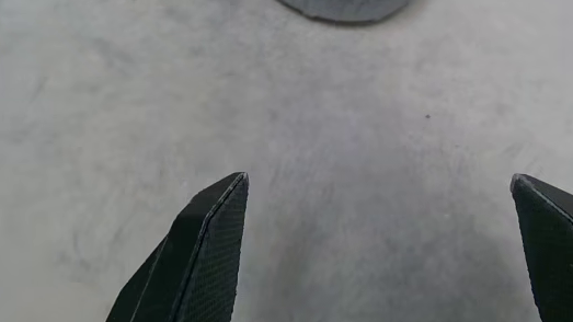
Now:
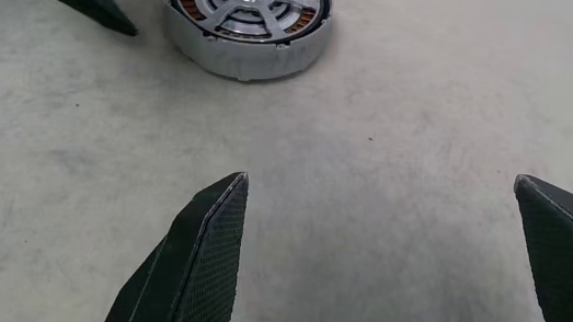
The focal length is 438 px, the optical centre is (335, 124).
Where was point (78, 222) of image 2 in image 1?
[99, 118]
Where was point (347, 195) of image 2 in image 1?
[382, 170]
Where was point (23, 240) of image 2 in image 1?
[44, 121]
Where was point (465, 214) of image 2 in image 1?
[508, 230]
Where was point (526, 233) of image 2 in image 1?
on the gripper
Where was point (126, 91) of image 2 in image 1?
out of view
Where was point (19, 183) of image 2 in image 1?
[56, 63]
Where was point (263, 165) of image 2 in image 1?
[301, 112]
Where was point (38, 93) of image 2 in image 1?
out of view
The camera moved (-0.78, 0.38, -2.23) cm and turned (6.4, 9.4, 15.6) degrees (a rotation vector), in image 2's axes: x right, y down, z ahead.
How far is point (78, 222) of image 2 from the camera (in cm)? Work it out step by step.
Match in image 1: (99, 118)
Lens distortion: small
Without the rotation = (99, 118) rotated by (-6.4, -9.4, -15.6) degrees = (8, 251)
Parallax in x = 8 - 78 = -70 px
Pixels from centre = 8 - 335 = -327 px
Depth = (focal length * move right - pixels from centre * move ahead) / parallax = (438 * (-0.78) - (-327) * (-2.23)) / (-70) = (-341.64 - 729.21) / (-70) = -1070.85 / (-70) = 15.3 cm
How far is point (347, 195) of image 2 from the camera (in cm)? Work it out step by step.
Match in image 1: (382, 170)
Lens distortion: small
Without the rotation = (382, 170) rotated by (-6.4, -9.4, -15.6) degrees = (328, 214)
Parallax in x = 328 - 347 = -19 px
Pixels from centre = 328 - 335 = -7 px
Depth = (focal length * move right - pixels from centre * move ahead) / parallax = (438 * (-0.78) - (-7) * (-2.23)) / (-19) = (-341.64 - 15.61) / (-19) = -357.25 / (-19) = 18.8 cm
